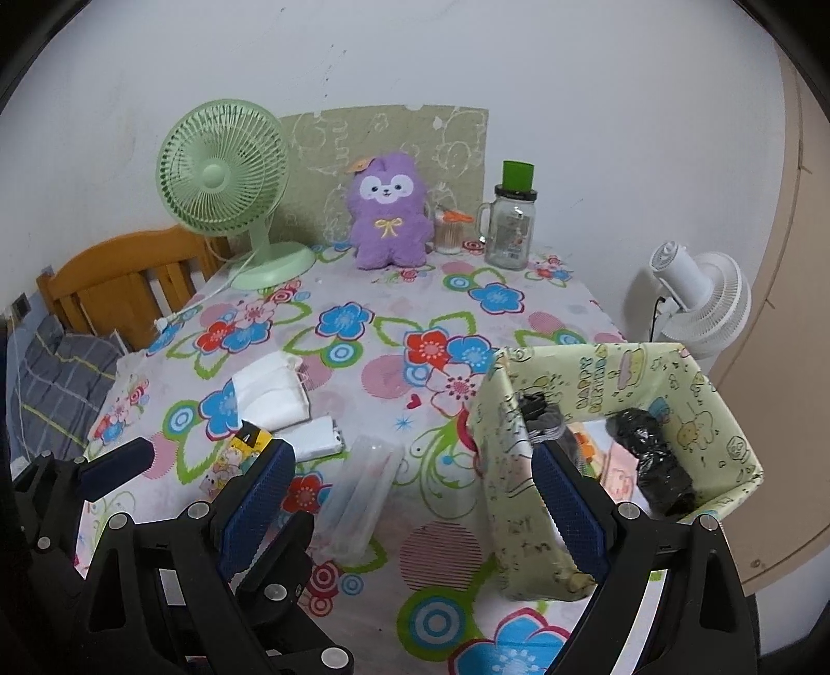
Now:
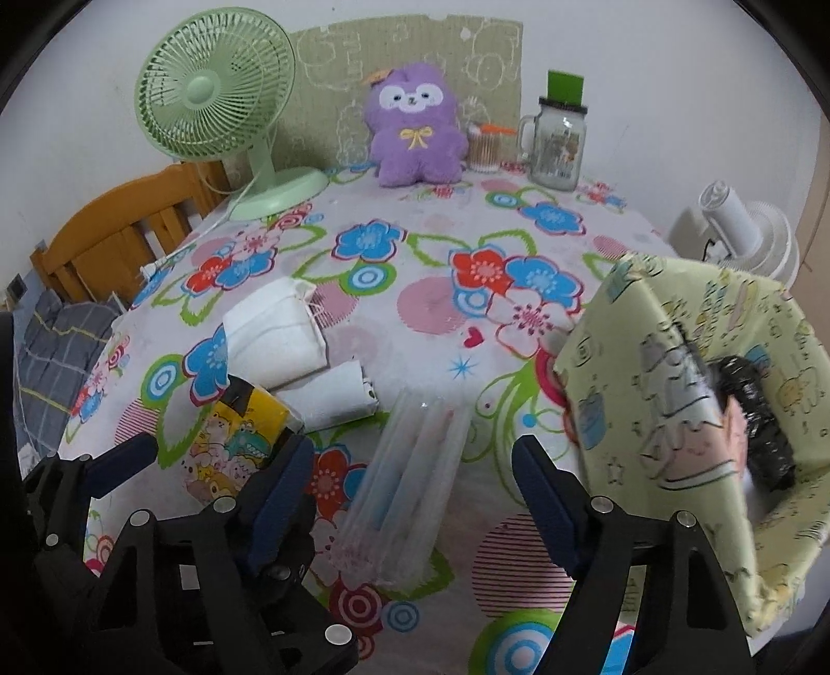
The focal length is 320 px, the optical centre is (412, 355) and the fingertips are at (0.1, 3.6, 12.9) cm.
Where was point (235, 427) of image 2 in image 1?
[246, 454]
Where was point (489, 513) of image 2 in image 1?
[413, 519]
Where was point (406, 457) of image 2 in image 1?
[357, 480]
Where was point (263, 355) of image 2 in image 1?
[265, 408]
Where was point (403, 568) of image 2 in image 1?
[351, 551]
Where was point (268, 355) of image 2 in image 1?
[269, 408]
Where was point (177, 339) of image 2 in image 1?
[192, 388]
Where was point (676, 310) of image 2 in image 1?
[553, 381]
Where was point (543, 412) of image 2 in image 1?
[458, 454]
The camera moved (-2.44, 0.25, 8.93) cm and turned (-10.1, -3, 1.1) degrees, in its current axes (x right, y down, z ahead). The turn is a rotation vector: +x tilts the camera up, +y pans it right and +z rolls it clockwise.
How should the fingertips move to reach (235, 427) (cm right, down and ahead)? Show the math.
Same point in image 1: (246, 454)
Lens distortion: too large to triangulate
Estimated depth ≈ 14.5 cm
Right of the camera ≈ -9.2 cm
Down from the camera ≈ 3.7 cm
Offset = (right, down, depth) - fingertips = (-9.2, 3.7, 14.5) - (0.1, 3.6, 12.9) = (-9.3, 0.1, 1.6) cm
Is that point where the fingertips would close? no
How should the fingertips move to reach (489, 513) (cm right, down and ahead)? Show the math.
Same point in image 1: (413, 519)
Lens distortion: too large to triangulate
Estimated depth ≈ 14.4 cm
Right of the camera ≈ 3.9 cm
Down from the camera ≈ 7.9 cm
Offset = (right, down, depth) - fingertips = (3.9, 7.9, 14.4) - (0.1, 3.6, 12.9) = (3.8, 4.3, 1.5) cm
Is that point where the fingertips would close? no
